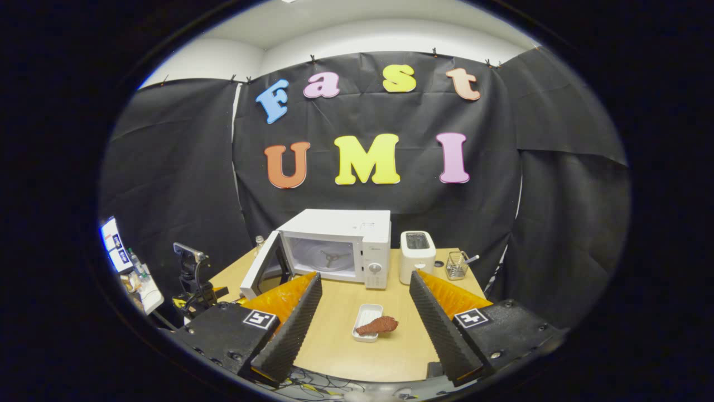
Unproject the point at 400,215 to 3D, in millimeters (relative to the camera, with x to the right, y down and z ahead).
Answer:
(224, 57, 934)

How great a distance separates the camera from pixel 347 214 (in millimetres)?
753

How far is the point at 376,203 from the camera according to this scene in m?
0.956

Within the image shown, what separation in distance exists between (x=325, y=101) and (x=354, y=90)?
189mm

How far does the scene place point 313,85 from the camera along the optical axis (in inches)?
32.87

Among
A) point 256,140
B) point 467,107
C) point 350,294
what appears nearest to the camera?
point 350,294

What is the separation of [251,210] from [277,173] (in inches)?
14.58

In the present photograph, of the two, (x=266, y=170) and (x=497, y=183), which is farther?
(x=266, y=170)

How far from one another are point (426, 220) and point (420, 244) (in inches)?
13.04

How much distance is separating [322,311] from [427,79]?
135.3 cm

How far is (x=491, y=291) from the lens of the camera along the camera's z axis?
2.986 ft

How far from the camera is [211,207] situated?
31.60 inches

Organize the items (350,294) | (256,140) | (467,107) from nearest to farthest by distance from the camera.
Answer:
(350,294), (467,107), (256,140)

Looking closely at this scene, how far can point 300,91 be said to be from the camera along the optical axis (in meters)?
0.843

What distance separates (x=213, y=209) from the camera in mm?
824

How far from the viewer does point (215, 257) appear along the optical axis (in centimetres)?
81.0

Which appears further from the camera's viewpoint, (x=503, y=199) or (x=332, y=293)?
(x=503, y=199)

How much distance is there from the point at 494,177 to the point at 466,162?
201 mm

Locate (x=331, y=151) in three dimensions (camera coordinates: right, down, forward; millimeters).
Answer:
(-155, -349, 942)

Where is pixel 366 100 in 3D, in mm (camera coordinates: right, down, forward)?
(43, -678, 837)

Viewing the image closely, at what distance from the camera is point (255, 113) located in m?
0.890

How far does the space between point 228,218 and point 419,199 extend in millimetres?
1190

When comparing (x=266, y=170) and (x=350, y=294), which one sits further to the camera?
(x=266, y=170)
